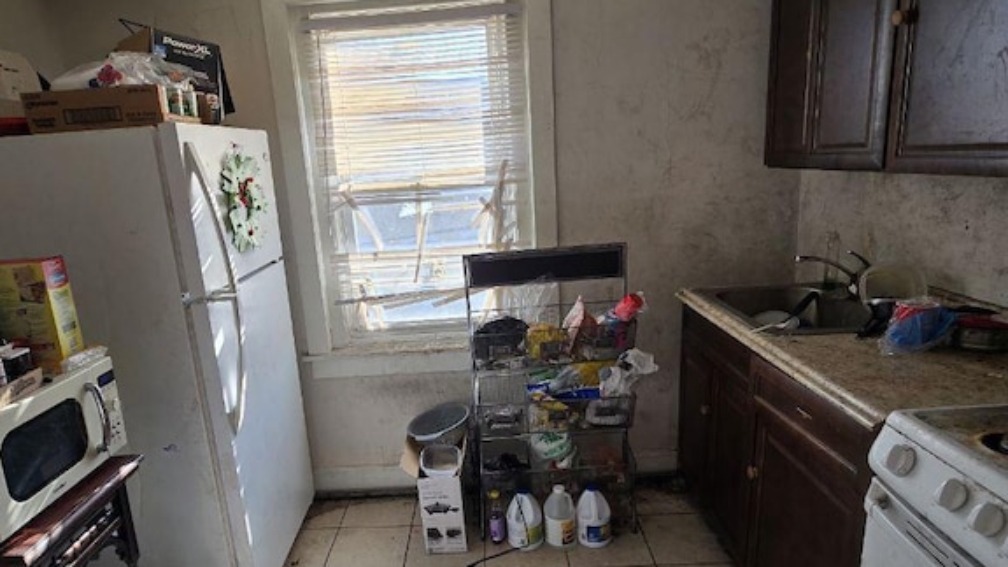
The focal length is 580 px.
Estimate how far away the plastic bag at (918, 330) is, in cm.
150.5
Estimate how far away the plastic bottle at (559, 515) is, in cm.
226.2
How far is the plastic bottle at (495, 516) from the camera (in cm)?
231.7
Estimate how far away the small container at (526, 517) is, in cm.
225.4
